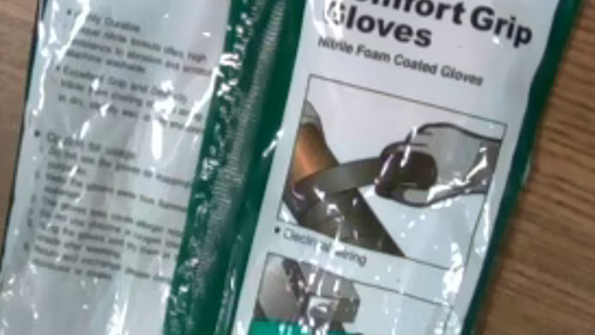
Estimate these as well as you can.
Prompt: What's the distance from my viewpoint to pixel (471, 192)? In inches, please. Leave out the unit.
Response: 7

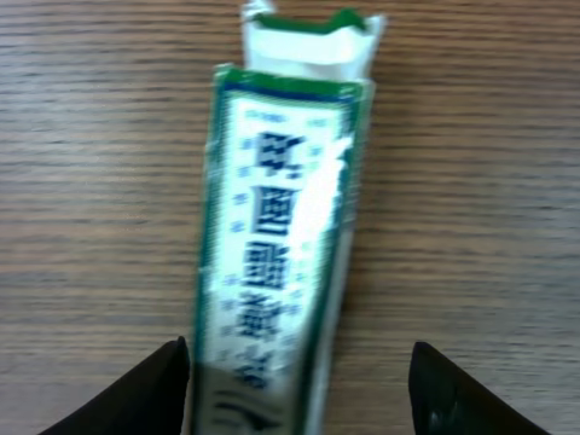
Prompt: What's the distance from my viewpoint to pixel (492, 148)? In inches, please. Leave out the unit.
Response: 4

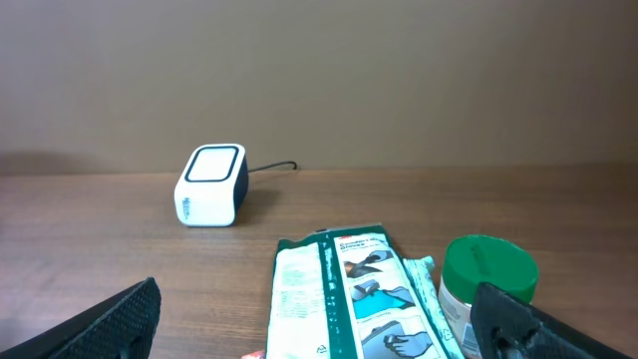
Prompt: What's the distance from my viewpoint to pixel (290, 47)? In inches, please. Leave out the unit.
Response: 21

